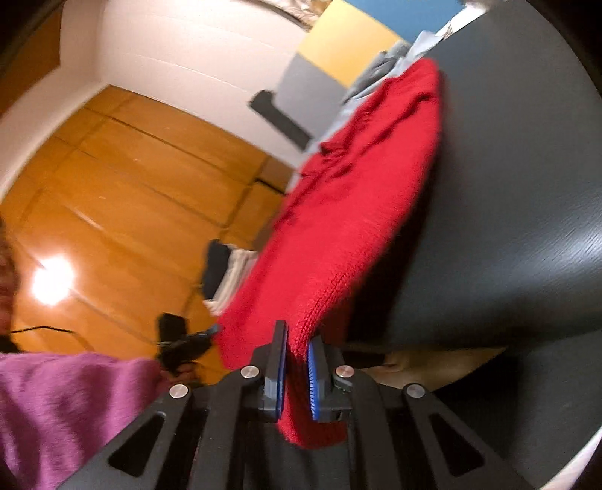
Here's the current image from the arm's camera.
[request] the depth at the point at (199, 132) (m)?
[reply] 1.427
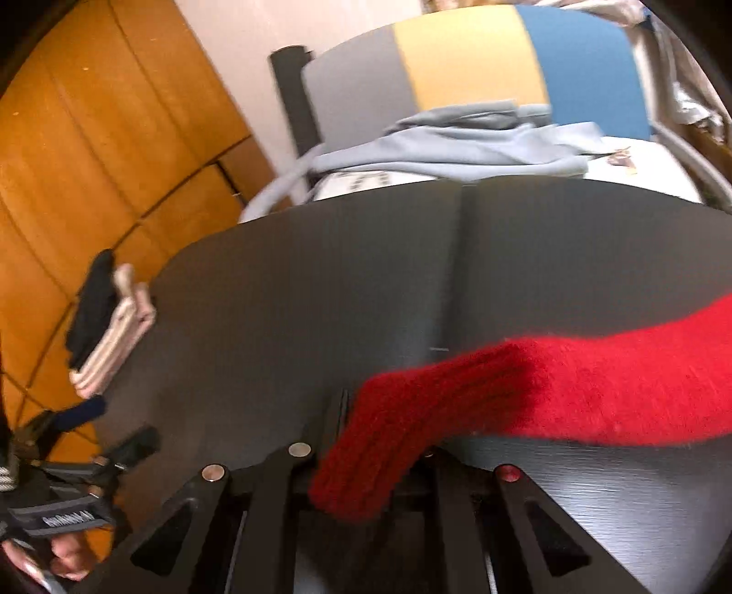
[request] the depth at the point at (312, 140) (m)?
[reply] 0.908
